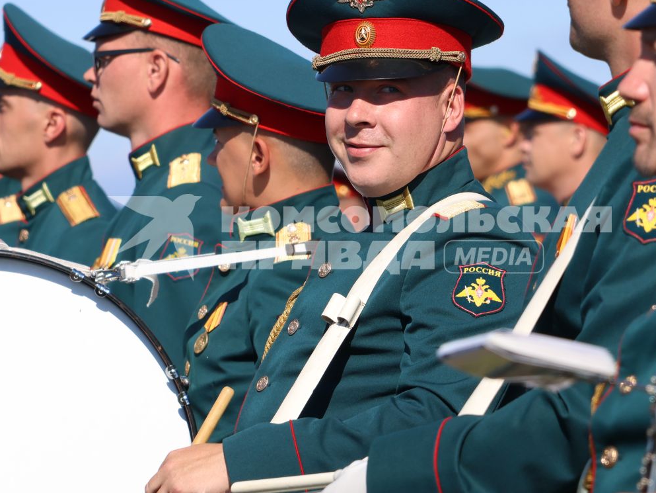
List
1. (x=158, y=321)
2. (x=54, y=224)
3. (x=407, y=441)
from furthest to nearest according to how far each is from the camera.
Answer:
(x=54, y=224) > (x=158, y=321) > (x=407, y=441)

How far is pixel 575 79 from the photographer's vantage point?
11.3m

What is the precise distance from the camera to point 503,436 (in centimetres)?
362

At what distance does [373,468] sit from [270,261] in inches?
79.3

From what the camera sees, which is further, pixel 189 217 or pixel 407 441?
pixel 189 217

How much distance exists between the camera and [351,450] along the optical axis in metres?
4.21

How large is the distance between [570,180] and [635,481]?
8.35 m

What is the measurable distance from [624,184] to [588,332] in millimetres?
414

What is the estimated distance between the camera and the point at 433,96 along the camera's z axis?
5042mm

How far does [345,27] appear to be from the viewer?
5133 mm

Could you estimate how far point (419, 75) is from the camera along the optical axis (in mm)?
5008

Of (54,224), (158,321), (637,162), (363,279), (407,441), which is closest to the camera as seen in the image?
(637,162)

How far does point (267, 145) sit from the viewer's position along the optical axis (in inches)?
239

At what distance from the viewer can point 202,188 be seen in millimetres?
7106

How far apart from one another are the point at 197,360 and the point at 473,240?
174 cm

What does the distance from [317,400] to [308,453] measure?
46 centimetres

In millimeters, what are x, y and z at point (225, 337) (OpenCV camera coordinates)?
(-390, 345, 5714)

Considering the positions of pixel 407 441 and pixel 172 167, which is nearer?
pixel 407 441

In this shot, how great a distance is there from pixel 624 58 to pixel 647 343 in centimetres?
139

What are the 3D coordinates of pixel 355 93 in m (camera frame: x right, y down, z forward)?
(0.09, -0.52, 5.09)

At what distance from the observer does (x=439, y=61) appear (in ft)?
16.4

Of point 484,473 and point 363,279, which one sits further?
point 363,279

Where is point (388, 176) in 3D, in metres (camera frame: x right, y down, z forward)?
(0.20, -0.23, 4.96)
